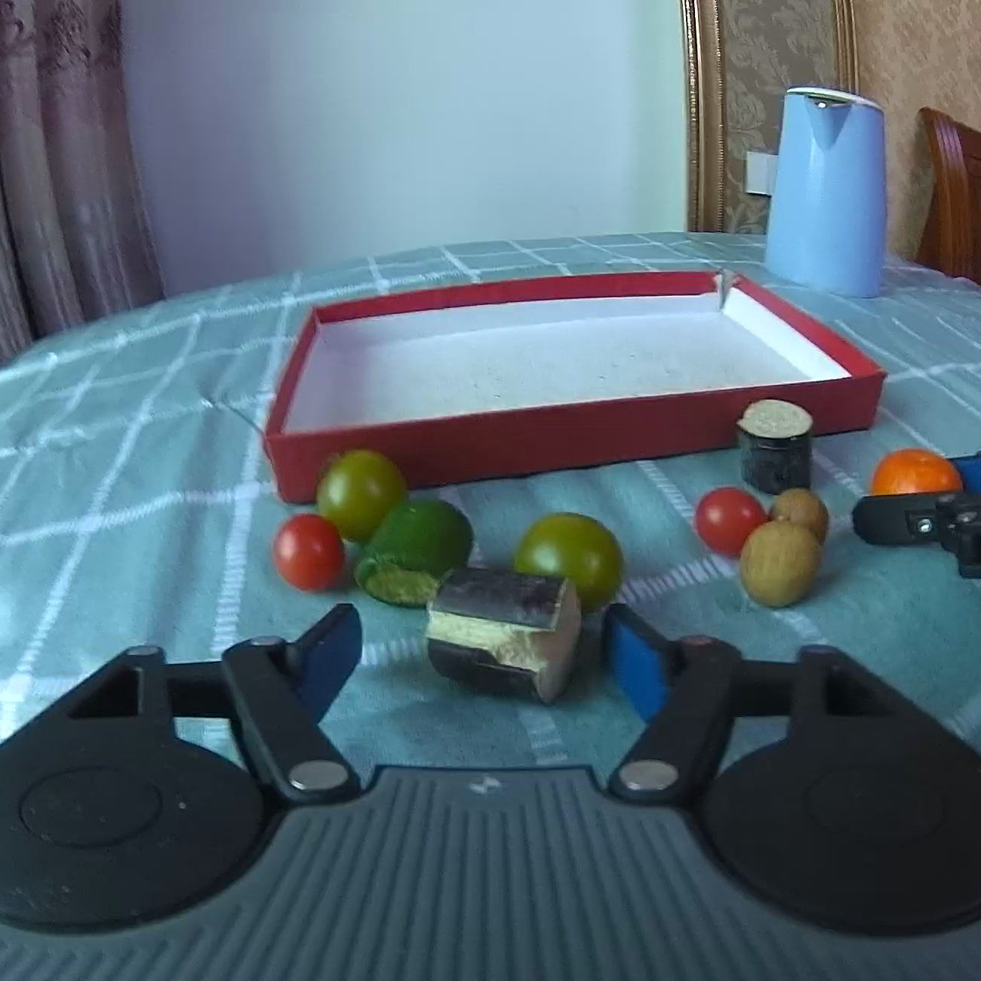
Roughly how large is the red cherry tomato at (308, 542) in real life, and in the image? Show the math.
Physical size ≈ 2.7 cm
Edges: (308, 514), (308, 591)
Apparent size = 591 − 514 = 77 px
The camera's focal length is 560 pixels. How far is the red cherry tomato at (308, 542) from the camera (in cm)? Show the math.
Depth = focal length × physical size ÷ apparent size = 560 × 2.7 ÷ 77 = 19.6 cm
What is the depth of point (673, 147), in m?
0.99
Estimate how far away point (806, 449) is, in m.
0.21
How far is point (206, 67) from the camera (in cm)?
86.9
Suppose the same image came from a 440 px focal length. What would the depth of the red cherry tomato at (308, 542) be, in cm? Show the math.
Depth = focal length × physical size ÷ apparent size = 440 × 2.7 ÷ 77 = 15.4 cm
